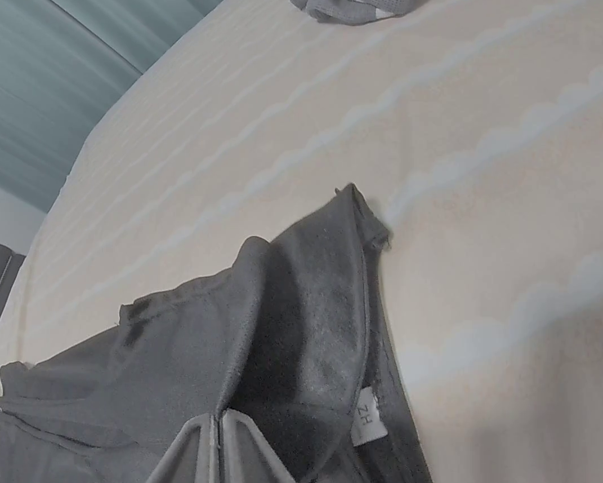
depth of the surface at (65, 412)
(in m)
It's roughly 0.181 metres from the lens.
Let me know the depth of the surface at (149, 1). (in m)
About 0.989 metres.
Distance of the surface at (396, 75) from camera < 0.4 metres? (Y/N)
Y
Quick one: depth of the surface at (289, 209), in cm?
The camera is 18.7 centimetres from the surface at (289, 209).
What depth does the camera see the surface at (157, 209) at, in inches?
Around 11.2 inches.
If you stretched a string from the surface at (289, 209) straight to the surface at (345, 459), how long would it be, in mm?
Straight line: 138 millimetres.
